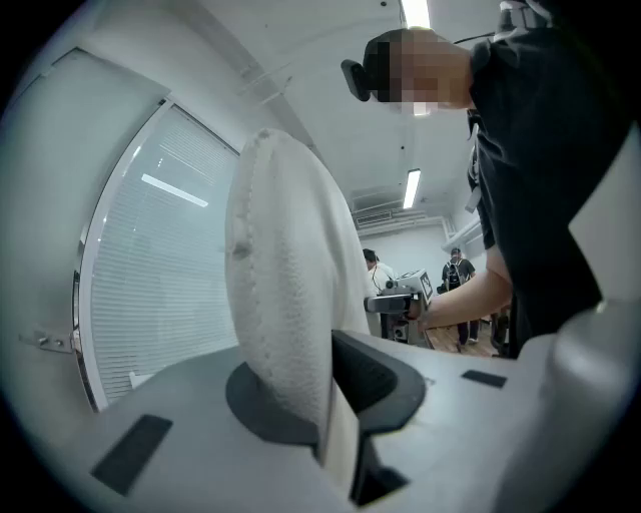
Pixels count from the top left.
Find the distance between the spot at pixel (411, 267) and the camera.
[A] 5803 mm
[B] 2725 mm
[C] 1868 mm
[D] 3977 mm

[D]

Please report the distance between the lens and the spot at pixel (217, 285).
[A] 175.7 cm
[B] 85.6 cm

[B]

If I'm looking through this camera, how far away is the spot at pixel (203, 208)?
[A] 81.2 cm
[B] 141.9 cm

[A]

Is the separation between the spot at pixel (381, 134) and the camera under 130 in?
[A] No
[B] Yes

[B]

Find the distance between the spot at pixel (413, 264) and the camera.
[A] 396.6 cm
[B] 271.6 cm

[A]

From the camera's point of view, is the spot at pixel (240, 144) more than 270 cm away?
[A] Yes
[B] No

[B]

